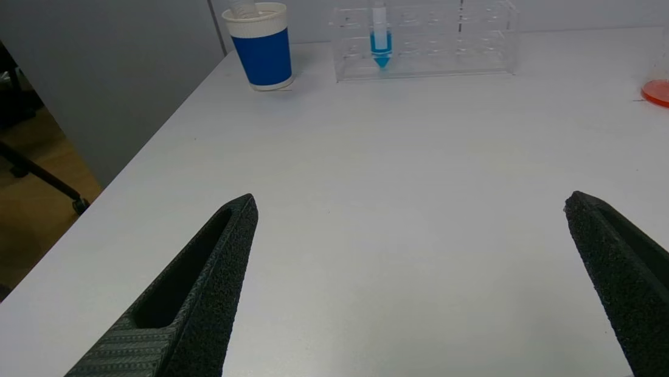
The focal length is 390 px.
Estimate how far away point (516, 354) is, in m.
0.23
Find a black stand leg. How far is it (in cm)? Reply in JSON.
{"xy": [22, 163], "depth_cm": 153.8}
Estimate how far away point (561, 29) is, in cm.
65.0
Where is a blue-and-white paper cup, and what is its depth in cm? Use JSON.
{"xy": [260, 35], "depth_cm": 46.7}
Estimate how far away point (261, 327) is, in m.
0.25
